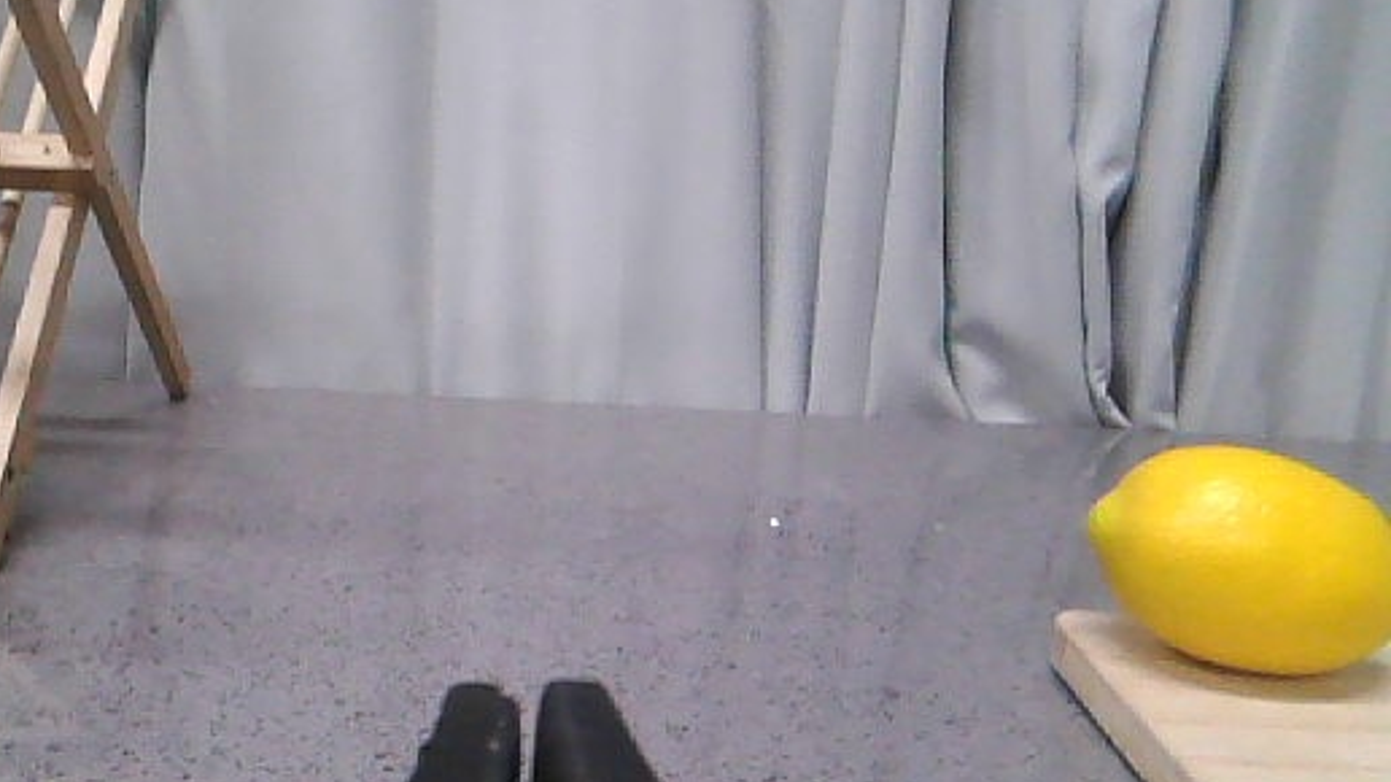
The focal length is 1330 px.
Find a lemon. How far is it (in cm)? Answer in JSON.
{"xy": [1244, 554], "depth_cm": 37.3}
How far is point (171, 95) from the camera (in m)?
0.739
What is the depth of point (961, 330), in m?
0.769
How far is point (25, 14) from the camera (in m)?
0.489
